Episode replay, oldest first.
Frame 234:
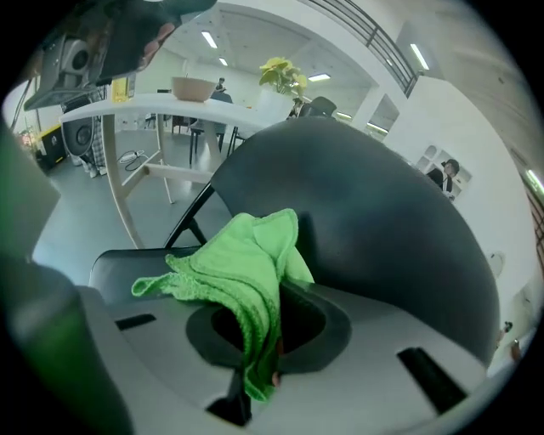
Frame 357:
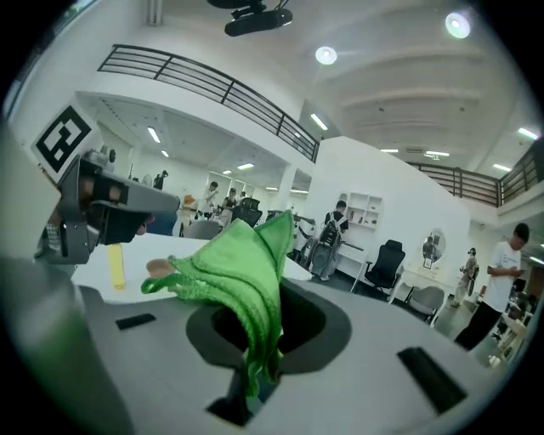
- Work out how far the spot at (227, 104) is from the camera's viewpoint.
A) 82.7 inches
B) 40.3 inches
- A
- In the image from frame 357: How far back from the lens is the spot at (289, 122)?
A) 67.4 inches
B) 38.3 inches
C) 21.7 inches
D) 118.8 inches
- D
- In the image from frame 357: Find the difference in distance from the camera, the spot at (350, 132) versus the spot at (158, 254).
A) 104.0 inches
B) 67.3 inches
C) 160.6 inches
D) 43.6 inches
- C
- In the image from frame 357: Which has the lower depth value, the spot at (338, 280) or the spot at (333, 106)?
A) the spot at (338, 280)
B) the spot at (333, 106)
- A
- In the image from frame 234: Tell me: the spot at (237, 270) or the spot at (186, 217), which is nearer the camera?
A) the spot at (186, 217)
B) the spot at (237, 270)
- B
